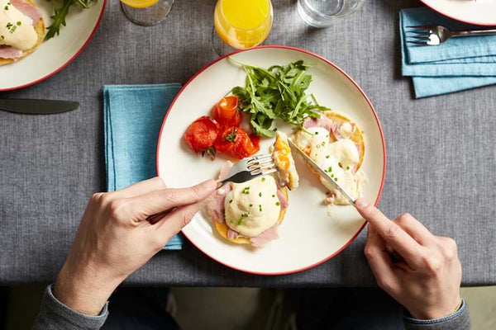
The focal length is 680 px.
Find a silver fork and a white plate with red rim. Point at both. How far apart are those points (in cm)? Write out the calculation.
Silver fork: at (236, 176), depth ~ 76.8 cm
White plate with red rim: at (307, 198), depth ~ 81.1 cm
Difference in the image plane ~ 8.9 cm
Depth difference = 81.1 - 76.8 = 4.3 cm
Straight-line distance = sqrt(difference in the image plane**2 + depth difference**2) = sqrt(8.9**2 + 4.3**2) = 9.9 cm
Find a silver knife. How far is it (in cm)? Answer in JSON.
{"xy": [320, 171], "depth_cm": 78.6}
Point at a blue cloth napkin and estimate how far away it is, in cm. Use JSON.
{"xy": [135, 133], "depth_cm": 81.6}
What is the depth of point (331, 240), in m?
0.800
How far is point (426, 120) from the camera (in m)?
0.826
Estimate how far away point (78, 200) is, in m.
0.819
